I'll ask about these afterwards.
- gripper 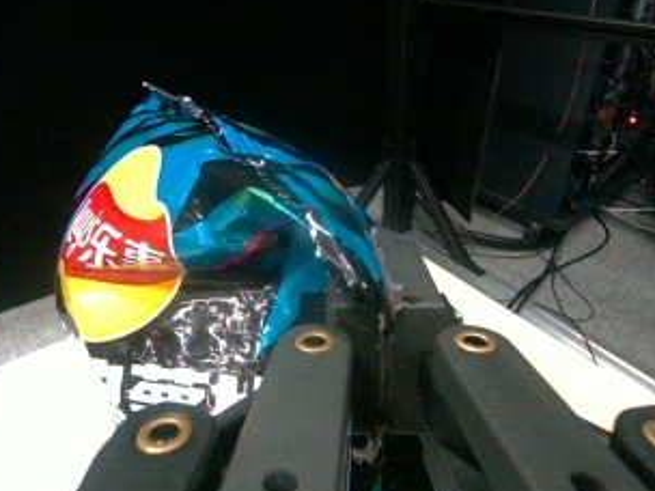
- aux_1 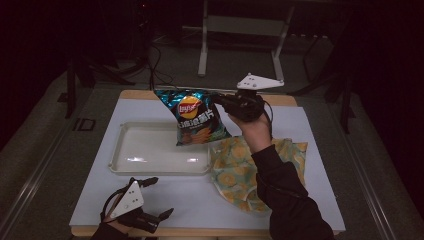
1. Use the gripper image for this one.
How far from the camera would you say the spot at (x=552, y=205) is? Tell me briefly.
The depth is 4.9 ft.
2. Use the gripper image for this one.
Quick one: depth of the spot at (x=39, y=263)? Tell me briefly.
The camera is 3.9 ft from the spot at (x=39, y=263).
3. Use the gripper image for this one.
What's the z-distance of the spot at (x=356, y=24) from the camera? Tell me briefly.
I'd estimate 4.2 ft.
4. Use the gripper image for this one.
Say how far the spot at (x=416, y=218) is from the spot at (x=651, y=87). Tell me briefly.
Roughly 3.0 ft.
